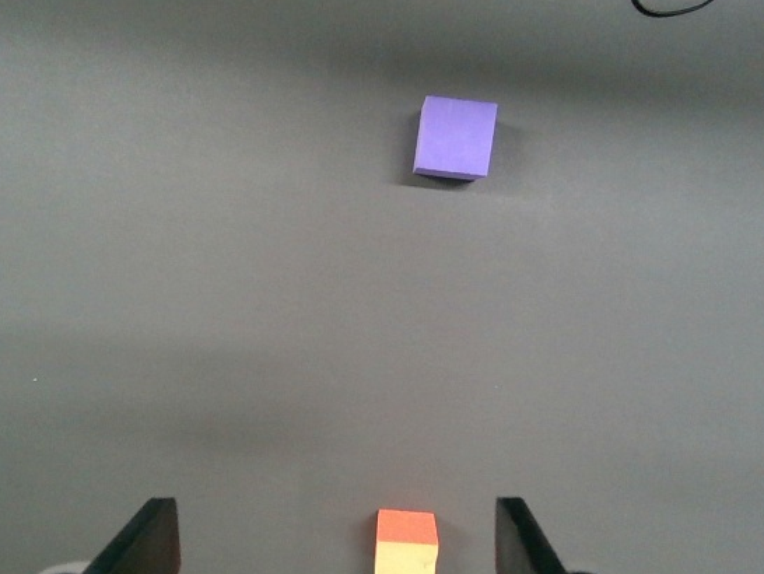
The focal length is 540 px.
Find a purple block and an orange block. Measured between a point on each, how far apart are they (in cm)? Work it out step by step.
Purple block: pixel (455, 136), depth ≈ 46.5 cm
Orange block: pixel (406, 556), depth ≈ 53.5 cm
Gap across the image ≈ 39.3 cm
Depth gap = 53.5 - 46.5 = 7.0 cm
Total distance = √(gap across the image² + depth gap²) = √(39.3² + 7.0²) = 39.9 cm
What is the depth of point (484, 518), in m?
0.587
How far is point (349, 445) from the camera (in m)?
0.578
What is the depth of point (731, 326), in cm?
54.2
